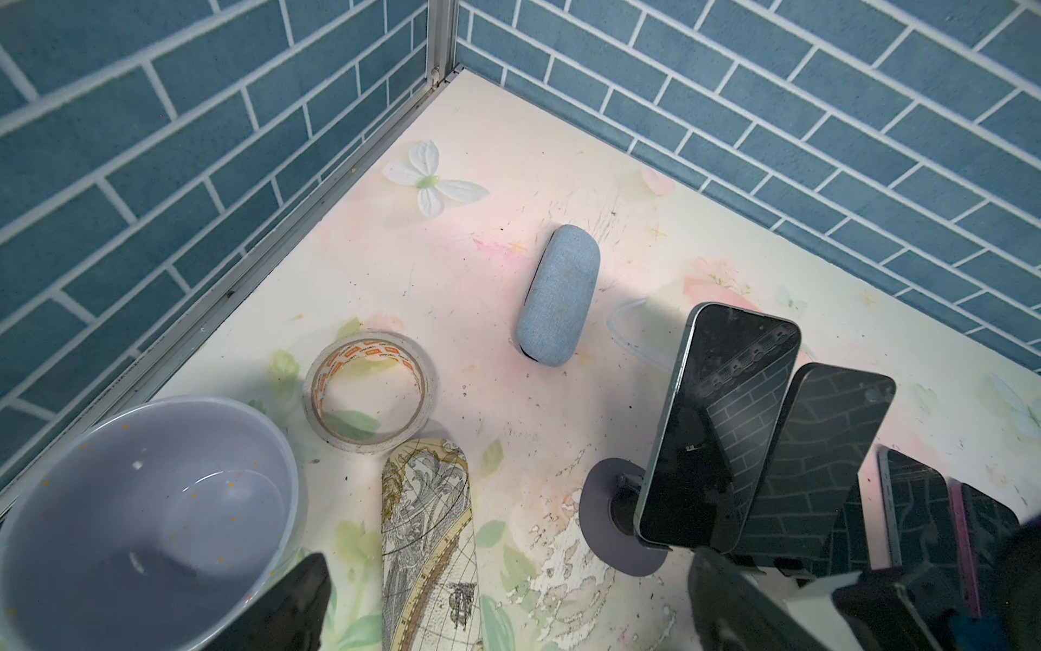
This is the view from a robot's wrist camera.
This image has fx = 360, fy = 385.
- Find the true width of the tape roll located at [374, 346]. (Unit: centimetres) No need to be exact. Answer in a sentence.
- I'd say 10 cm.
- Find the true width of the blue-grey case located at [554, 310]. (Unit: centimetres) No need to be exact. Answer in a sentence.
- I'd say 6 cm.
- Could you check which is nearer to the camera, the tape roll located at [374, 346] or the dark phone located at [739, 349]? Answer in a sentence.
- I'd say the dark phone.
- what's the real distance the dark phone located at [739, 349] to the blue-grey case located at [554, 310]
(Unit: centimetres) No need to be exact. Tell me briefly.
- About 16 cm.
